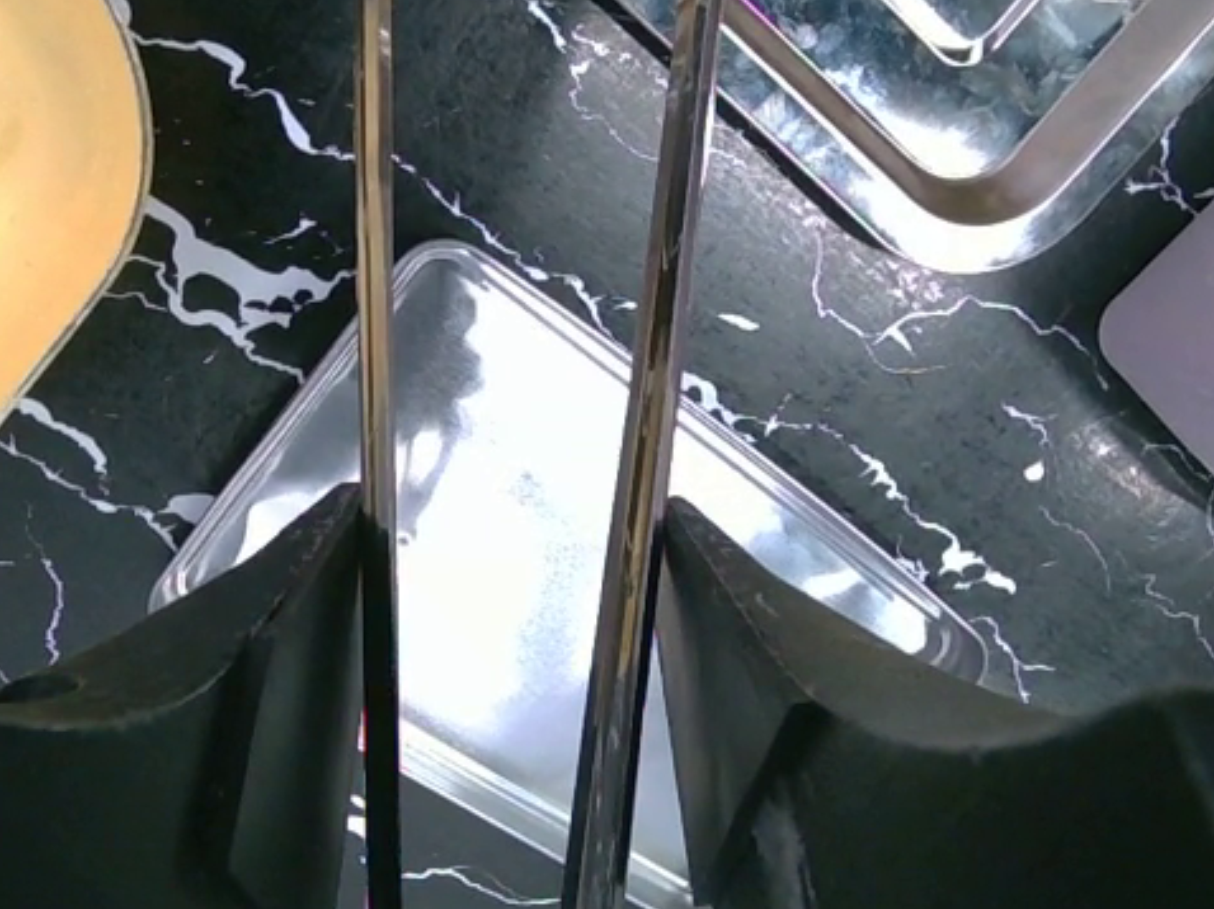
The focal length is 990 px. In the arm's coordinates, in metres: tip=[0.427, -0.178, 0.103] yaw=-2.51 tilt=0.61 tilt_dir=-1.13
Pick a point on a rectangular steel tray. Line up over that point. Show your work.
Rectangular steel tray: pixel (511, 392)
Spot straight below the gripper: (478, 375)
Offset right in the picture ≈ 0.008 m
Offset up in the picture ≈ -0.005 m
Picture right, in the arm's axes = (cos(yaw), sin(yaw)) = (cos(-2.51), sin(-2.51)) = (-0.807, -0.590)
Picture up, in the arm's axes = (-sin(yaw), cos(yaw)) = (0.590, -0.807)
Move = offset right · picture right + offset up · picture up = 0.008 · (-0.807, -0.590) + (-0.005) · (0.590, -0.807) = (-0.009, -0.001) m
New position = tip + move = (0.427, -0.178) + (-0.009, -0.001) = (0.418, -0.179) m
Distance to move = √((-0.009)² + (-0.001)²) = 0.009 m
Lined up before the move (within 0.02 m)? 0.009 < 0.02, so yes
